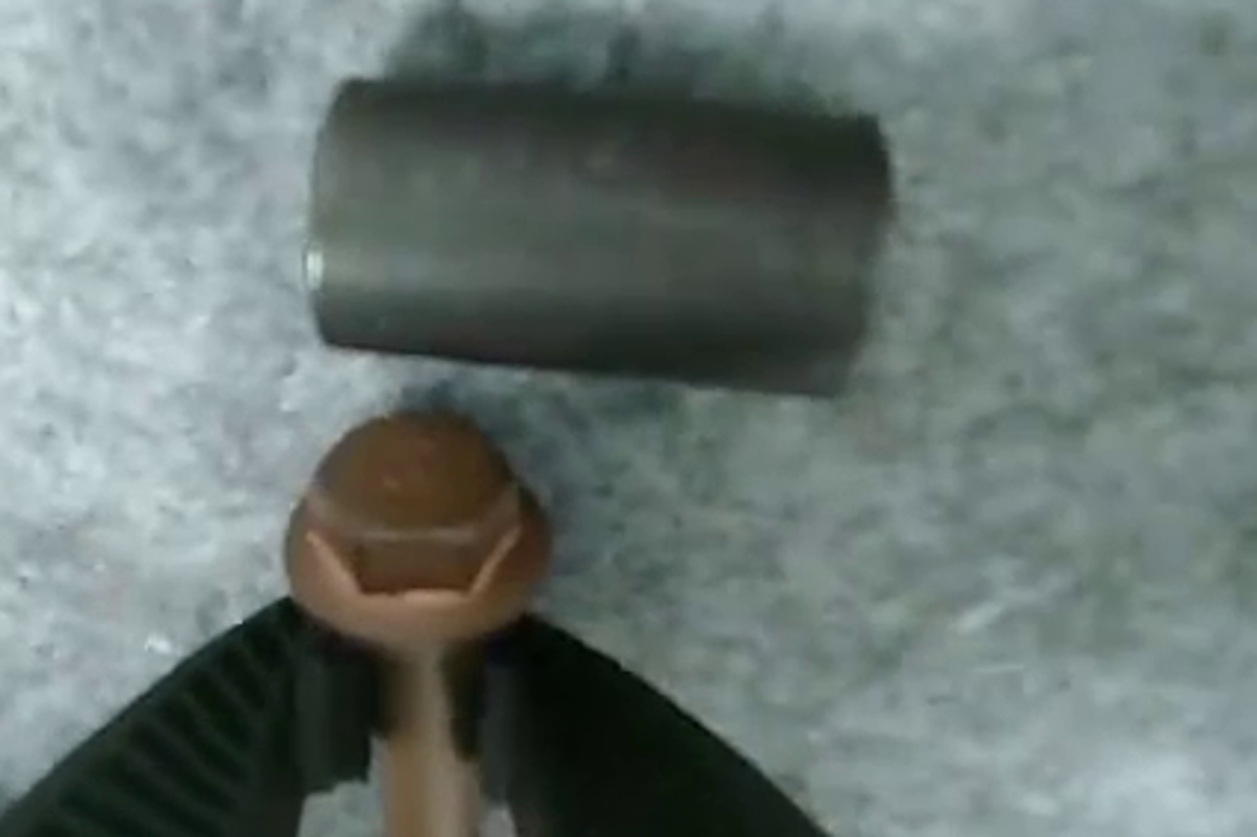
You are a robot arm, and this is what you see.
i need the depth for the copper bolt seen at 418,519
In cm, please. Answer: 10.1 cm
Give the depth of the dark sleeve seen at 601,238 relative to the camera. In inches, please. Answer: 3.4 in
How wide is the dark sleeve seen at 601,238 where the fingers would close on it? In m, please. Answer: 0.019 m
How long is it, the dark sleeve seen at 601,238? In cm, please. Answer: 3.7 cm
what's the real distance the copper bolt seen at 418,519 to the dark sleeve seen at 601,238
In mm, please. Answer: 28 mm
